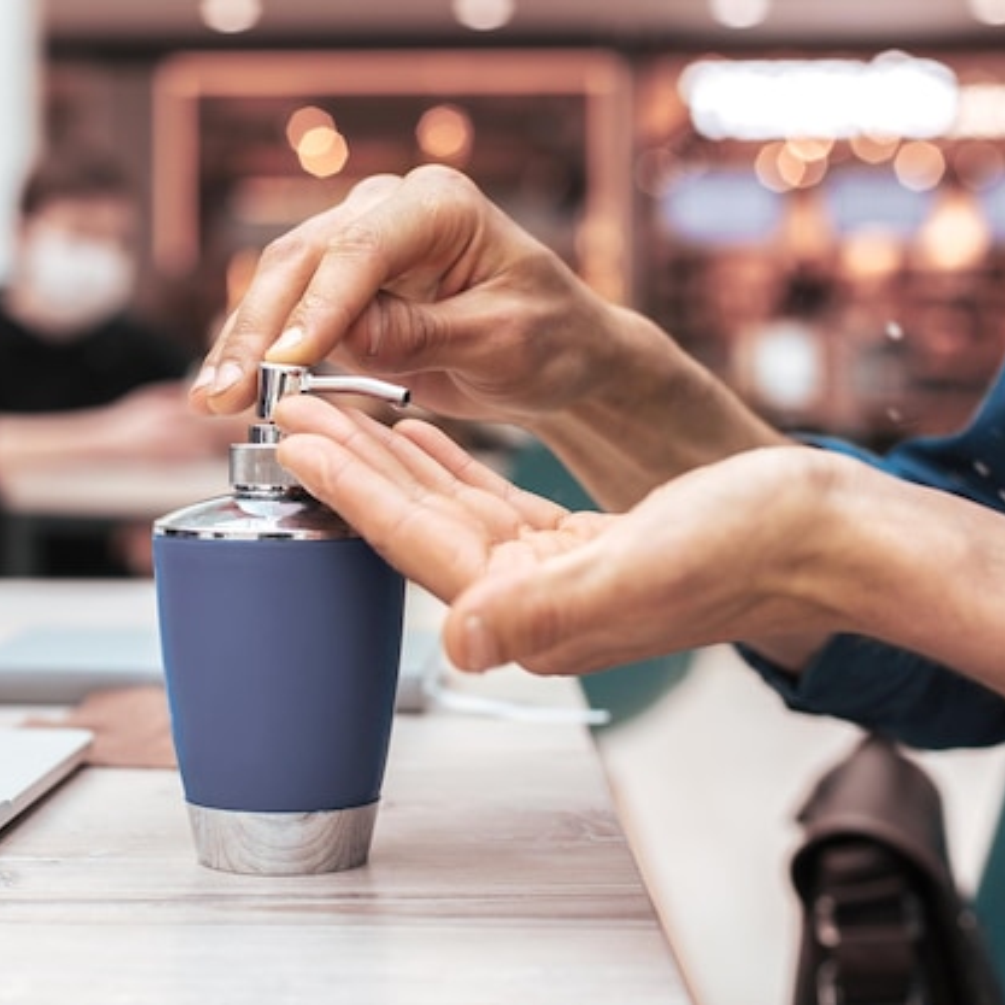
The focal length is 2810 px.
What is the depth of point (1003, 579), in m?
1.397
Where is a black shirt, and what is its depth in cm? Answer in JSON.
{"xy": [15, 384], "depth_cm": 359.2}
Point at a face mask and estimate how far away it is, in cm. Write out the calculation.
Location: (75, 280)
Opposite edges: (22, 278), (131, 285)
Size in the image = √((131 - 22)² + (285 - 278)²) = 109 px
Physical size ≈ 13.9 cm
Distance from the camera = focal length × physical size / size in the image = 2810 × 13.9 / 109 = 358.3 cm
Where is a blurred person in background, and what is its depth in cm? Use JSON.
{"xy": [46, 377], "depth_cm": 362.2}
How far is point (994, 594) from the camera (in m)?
1.394
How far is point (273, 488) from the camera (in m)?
1.385
